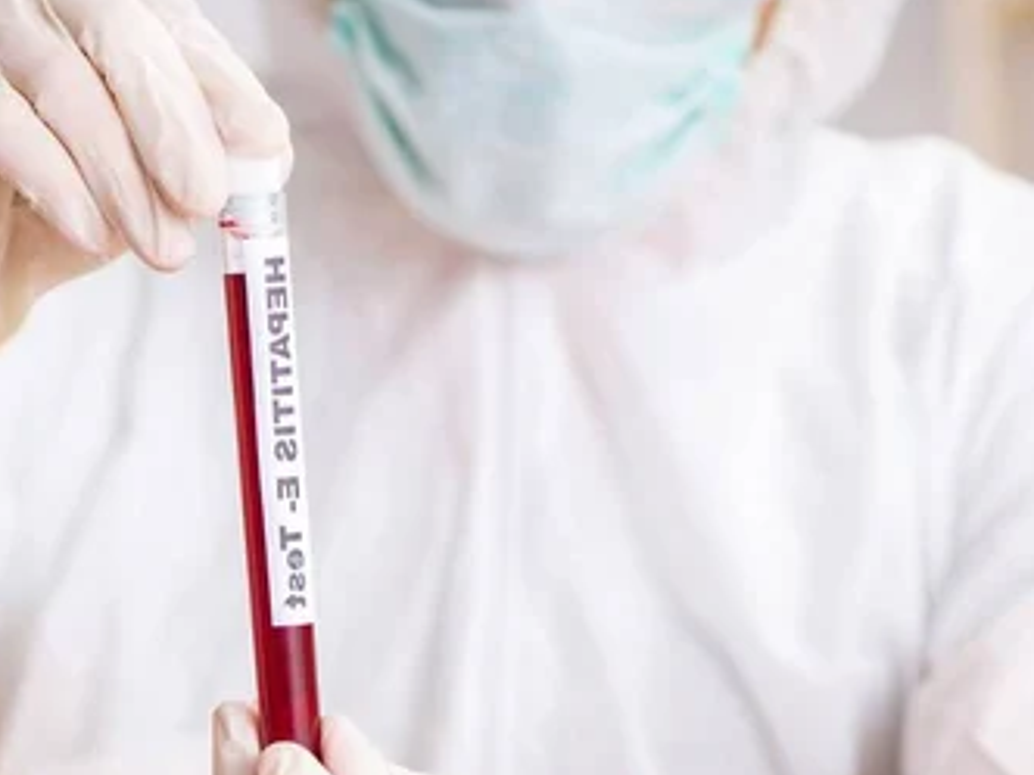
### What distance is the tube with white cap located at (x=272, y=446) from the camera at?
92 cm

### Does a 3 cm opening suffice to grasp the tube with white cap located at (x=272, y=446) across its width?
Yes

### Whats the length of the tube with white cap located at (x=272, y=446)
14 cm

